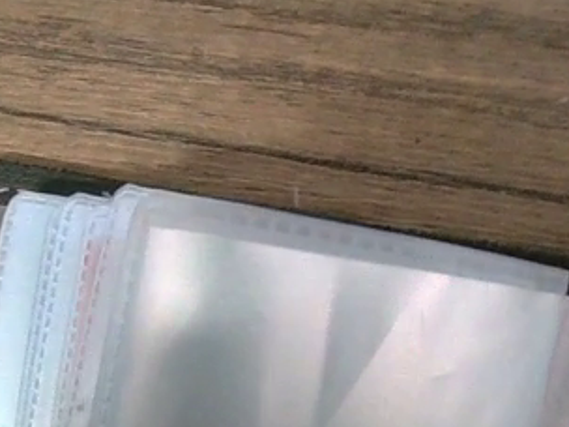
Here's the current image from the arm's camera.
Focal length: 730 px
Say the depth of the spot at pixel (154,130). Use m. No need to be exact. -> 0.11
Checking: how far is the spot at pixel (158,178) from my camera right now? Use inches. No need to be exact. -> 4
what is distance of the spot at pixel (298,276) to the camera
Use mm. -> 79
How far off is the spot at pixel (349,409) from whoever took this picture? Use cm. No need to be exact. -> 8
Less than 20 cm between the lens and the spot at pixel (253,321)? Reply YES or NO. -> YES
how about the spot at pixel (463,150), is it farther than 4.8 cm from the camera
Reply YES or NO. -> YES
